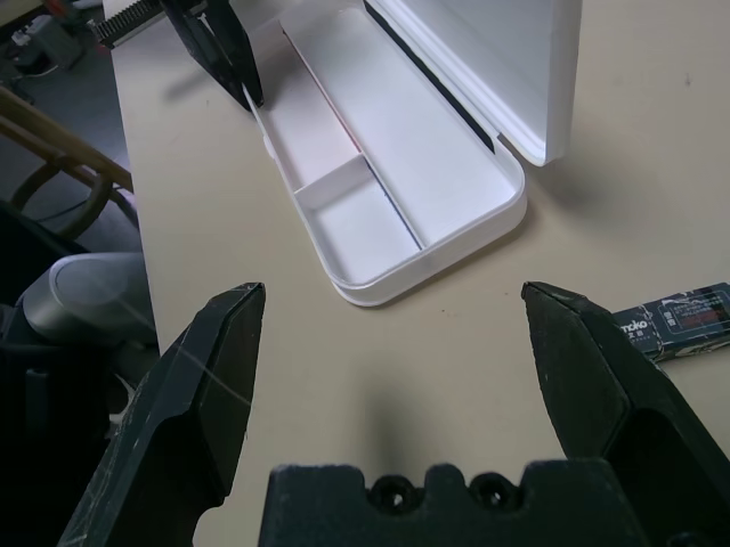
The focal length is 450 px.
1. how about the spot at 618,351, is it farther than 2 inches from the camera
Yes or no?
Yes
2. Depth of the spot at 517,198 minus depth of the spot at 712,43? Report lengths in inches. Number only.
-1.1
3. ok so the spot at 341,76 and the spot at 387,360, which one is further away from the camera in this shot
spot at 341,76
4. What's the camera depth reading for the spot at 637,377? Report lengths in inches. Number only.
3.1
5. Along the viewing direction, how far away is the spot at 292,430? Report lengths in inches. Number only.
6.5
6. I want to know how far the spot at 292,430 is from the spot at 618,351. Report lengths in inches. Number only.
4.6
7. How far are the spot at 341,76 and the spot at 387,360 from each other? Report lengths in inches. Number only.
6.6
